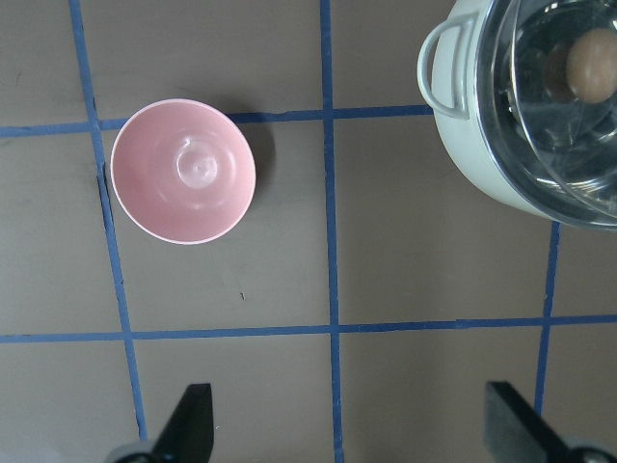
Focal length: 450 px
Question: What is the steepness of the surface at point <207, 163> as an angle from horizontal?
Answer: 1 deg.

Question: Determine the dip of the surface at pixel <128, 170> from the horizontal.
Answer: 59 deg.

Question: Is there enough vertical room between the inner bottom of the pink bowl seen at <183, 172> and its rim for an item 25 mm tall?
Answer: Yes.

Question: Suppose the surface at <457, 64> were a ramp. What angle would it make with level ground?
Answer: 74 deg.

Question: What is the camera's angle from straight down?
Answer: 15 deg.

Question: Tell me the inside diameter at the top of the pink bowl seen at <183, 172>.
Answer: 124 mm.

